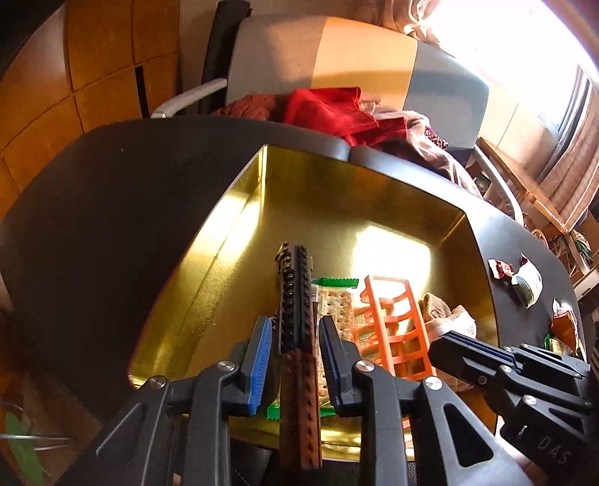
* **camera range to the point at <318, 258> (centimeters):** 22.1
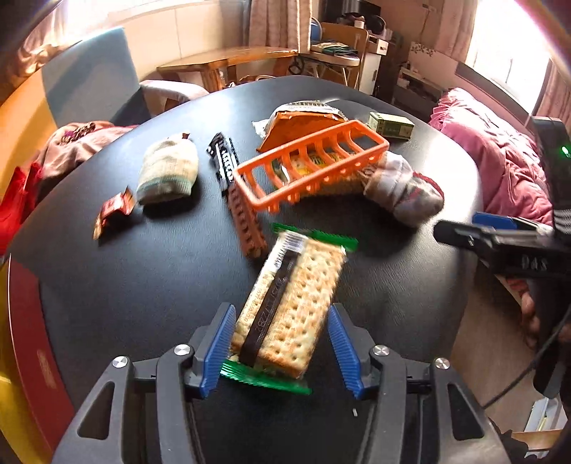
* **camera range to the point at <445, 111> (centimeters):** 56.2
